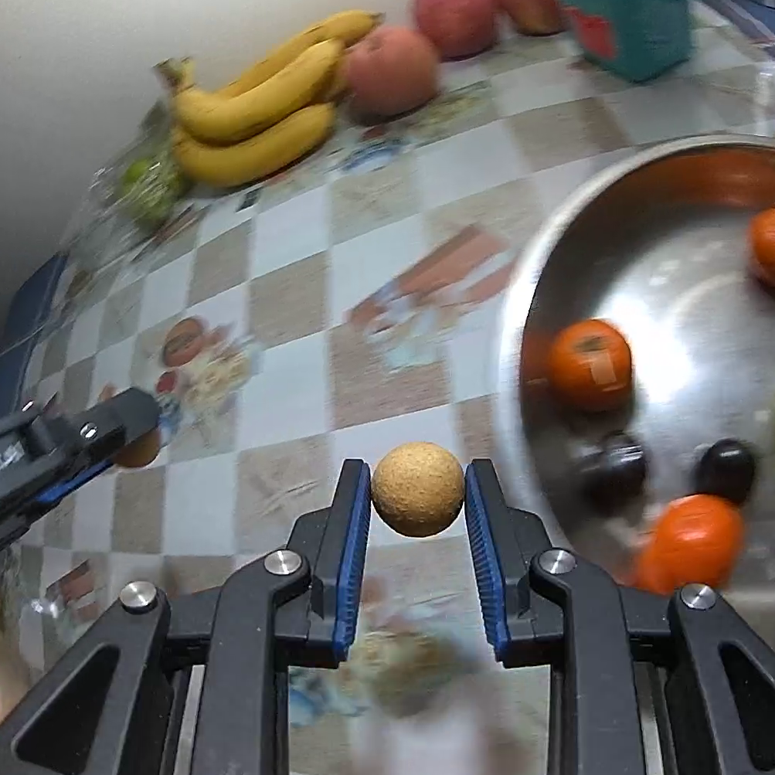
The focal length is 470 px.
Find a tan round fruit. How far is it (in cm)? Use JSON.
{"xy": [417, 501], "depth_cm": 12.0}
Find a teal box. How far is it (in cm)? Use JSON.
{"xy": [634, 14], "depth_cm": 21.0}
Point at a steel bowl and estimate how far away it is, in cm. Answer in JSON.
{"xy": [569, 253], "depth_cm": 20.0}
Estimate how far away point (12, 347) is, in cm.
53.1
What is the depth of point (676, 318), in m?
0.192
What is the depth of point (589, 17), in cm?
23.9
